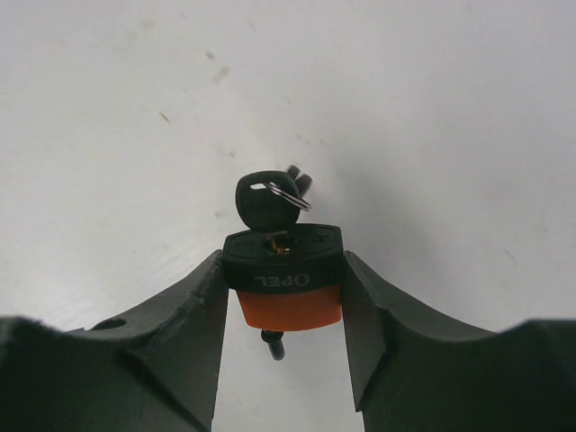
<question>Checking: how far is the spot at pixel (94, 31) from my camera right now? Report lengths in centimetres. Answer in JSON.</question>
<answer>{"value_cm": 25.4}</answer>
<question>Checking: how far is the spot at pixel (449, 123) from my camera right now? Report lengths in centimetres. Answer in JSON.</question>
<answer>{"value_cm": 23.2}</answer>
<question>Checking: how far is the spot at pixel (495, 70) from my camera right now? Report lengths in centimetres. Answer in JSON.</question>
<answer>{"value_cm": 23.0}</answer>
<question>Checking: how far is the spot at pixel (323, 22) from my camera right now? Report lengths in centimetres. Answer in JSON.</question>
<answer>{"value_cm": 24.0}</answer>
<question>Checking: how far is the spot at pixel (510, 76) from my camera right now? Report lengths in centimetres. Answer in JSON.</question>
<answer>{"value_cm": 22.9}</answer>
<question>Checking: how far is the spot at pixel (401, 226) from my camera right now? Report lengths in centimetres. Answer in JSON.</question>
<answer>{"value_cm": 23.4}</answer>
